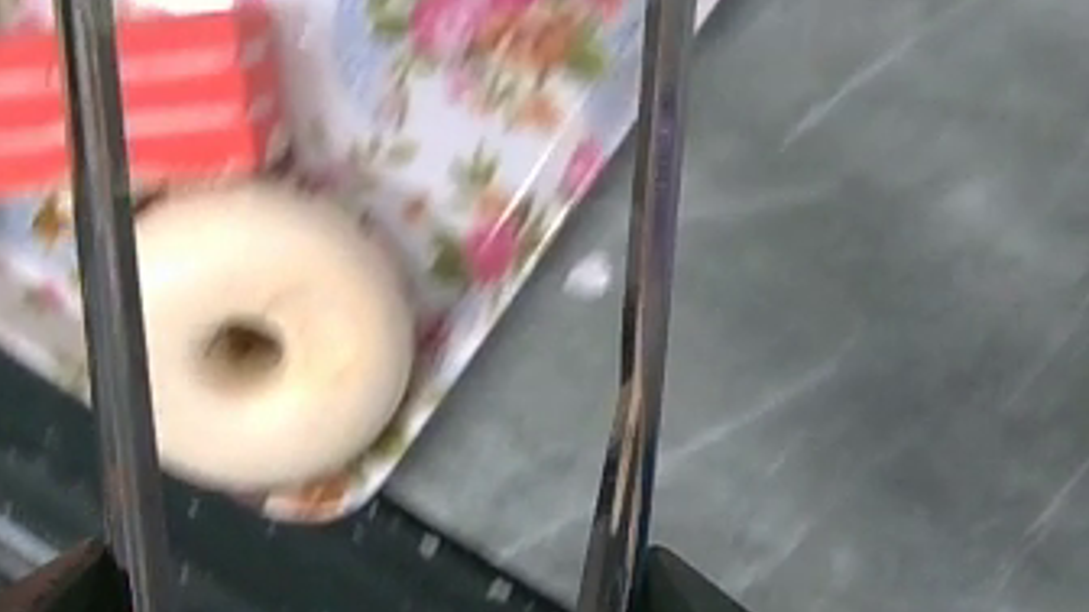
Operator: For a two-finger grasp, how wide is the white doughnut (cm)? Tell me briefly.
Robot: Maybe 5.4 centimeters.
